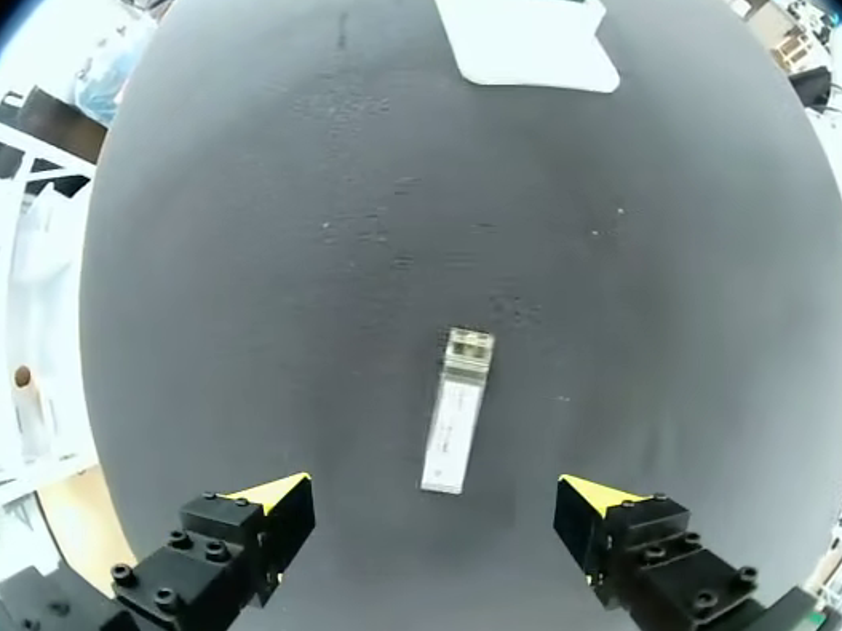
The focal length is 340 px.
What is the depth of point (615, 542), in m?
0.064
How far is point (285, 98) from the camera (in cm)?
11.3
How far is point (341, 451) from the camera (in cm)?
12.1
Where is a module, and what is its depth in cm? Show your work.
Position in the image: (456, 411)
Edges: (434, 407), (478, 416)
Apparent size = √((478 − 434)² + (416 − 407)²) = 45 px
Real size ≈ 1.5 cm
Distance from the camera = focal length × real size ÷ apparent size = 340 × 1.5 ÷ 45 = 11.3 cm
